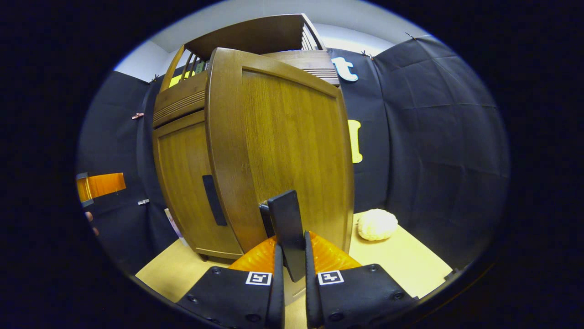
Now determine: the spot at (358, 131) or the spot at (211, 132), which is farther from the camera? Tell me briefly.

Probably the spot at (358, 131).

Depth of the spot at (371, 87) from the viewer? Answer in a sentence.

I'd say 0.864 m.

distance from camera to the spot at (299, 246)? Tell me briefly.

0.122 m or so.

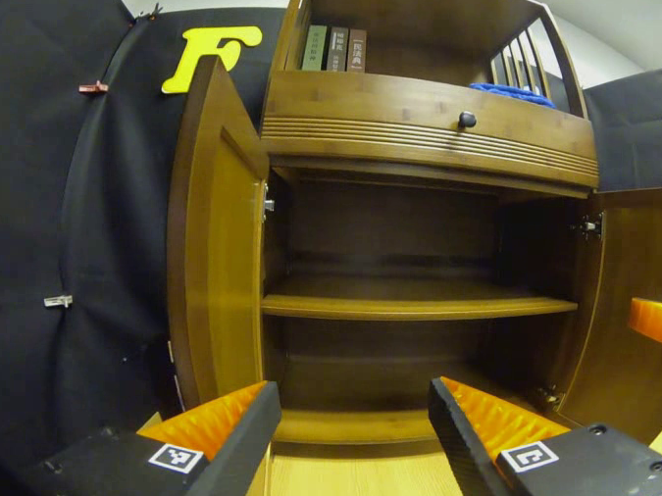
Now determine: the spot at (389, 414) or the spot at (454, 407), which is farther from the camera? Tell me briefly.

Probably the spot at (389, 414).

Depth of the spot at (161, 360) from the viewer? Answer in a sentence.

I'd say 0.853 m.

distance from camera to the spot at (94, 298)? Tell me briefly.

0.774 m or so.

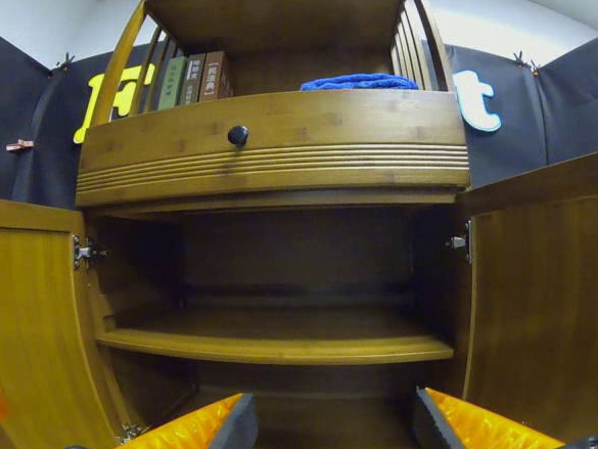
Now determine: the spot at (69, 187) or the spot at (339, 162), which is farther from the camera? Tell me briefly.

Probably the spot at (69, 187).

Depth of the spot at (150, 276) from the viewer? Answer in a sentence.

I'd say 0.652 m.

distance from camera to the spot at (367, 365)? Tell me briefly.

0.776 m or so.

